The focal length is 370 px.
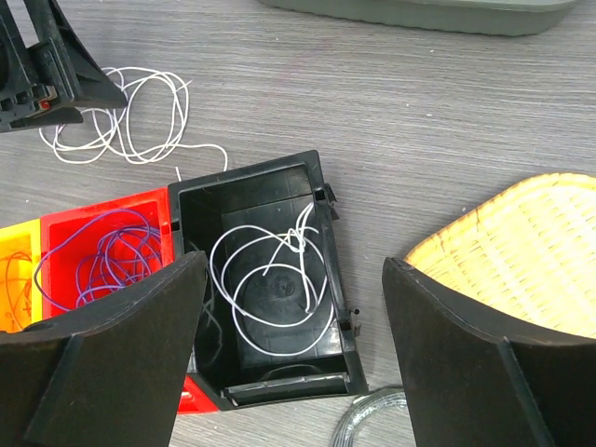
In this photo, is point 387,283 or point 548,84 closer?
point 387,283

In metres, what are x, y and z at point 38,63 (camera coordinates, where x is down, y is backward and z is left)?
(-0.130, -0.294, 0.213)

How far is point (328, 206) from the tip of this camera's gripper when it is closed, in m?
0.11

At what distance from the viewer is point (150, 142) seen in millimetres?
387

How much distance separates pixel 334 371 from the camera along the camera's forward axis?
10.91 inches

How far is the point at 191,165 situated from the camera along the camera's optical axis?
0.37 meters

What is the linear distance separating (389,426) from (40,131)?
47.9cm

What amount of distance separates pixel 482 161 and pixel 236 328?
0.845 feet

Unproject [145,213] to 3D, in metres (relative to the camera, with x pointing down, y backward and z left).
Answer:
(-0.008, -0.300, 0.127)

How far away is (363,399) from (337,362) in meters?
0.04

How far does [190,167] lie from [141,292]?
289mm

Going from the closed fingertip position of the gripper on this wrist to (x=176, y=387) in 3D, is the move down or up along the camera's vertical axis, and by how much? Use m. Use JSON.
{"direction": "down", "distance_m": 0.036}

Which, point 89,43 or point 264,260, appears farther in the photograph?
point 89,43

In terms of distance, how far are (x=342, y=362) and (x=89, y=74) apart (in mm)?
340

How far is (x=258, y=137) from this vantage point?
360mm

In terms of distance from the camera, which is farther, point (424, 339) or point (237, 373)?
point (237, 373)

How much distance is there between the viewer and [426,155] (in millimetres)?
321

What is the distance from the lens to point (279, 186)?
29.7cm

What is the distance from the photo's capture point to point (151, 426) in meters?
0.10

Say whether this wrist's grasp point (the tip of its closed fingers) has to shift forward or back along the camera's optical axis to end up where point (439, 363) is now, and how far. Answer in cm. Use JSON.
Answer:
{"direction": "back", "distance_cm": 5.8}

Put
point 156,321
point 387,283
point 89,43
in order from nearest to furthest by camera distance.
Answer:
point 156,321, point 387,283, point 89,43

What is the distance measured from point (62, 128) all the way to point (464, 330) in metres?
0.48

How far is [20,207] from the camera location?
16.11 inches

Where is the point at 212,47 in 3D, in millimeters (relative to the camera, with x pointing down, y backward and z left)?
(-190, -391, 94)

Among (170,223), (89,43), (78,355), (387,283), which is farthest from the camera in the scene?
(89,43)

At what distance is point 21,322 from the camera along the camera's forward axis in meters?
0.37

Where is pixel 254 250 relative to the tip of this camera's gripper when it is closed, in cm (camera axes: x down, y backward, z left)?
(0.8, -18.6, 3.8)
